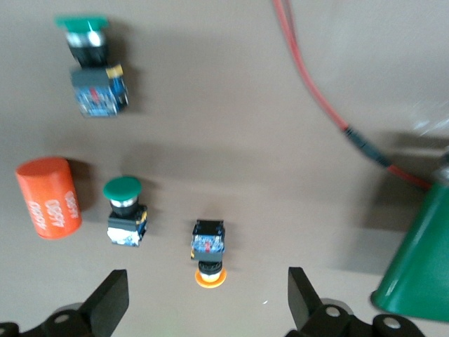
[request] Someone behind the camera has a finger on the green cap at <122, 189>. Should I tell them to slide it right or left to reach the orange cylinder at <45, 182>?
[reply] left
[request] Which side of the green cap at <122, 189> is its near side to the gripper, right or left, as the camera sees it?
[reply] right
